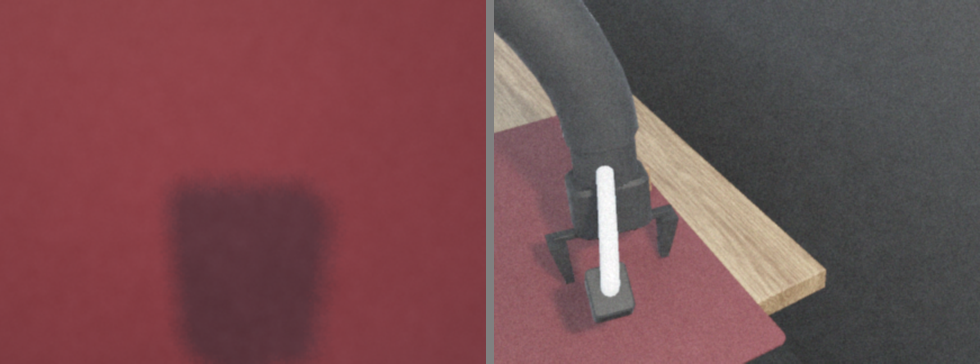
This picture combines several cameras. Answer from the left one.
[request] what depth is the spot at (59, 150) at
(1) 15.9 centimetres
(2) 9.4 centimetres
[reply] 2
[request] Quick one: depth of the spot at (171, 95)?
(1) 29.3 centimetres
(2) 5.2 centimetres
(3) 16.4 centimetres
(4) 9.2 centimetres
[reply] 4
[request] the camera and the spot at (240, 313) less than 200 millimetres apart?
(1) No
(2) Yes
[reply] 2
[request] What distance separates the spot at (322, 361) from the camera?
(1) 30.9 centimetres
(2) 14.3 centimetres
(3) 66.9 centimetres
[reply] 2
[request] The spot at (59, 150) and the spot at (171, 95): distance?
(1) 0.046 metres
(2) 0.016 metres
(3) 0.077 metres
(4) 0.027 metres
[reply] 4
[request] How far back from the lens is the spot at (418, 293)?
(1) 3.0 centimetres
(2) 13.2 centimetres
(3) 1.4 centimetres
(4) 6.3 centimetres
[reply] 2
